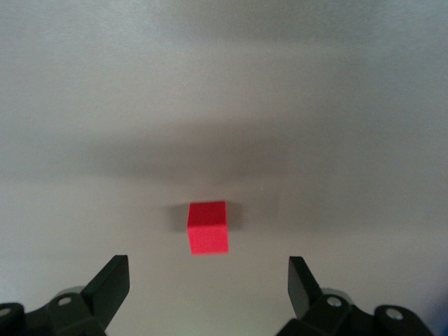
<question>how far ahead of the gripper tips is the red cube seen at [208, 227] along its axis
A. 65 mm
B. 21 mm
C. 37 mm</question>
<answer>A</answer>
